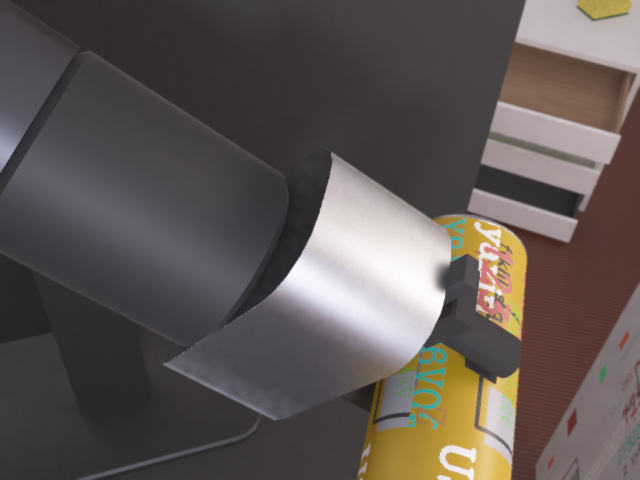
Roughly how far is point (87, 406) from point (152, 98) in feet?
1.374

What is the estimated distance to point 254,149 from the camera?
0.490 m

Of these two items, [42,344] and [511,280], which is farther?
[42,344]

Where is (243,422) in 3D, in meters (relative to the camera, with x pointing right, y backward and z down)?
(-0.060, -0.598, 0.144)

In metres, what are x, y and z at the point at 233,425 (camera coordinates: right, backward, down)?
(-0.068, -0.596, 0.145)

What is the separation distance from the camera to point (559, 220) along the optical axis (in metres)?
1.790

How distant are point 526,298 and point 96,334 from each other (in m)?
1.342

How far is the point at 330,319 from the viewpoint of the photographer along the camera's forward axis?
0.222m

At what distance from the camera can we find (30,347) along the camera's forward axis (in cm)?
63.4

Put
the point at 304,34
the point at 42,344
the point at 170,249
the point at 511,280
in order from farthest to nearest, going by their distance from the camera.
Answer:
the point at 42,344
the point at 304,34
the point at 511,280
the point at 170,249

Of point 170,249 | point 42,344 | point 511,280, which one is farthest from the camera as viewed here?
point 42,344

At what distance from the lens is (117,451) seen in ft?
1.889

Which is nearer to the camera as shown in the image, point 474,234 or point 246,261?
point 246,261

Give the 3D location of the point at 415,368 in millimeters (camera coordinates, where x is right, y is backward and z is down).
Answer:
(34, -274, 46)

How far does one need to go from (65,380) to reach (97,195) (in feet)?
1.471

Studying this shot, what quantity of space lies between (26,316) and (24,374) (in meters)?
0.105

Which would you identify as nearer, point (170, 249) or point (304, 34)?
point (170, 249)

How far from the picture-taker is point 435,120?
0.523 meters

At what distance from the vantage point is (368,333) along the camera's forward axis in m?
0.226

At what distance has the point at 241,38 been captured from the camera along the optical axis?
1.402 ft

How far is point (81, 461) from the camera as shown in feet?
1.866

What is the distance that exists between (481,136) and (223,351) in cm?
35.3

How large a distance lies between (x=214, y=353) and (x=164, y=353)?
1.24 inches
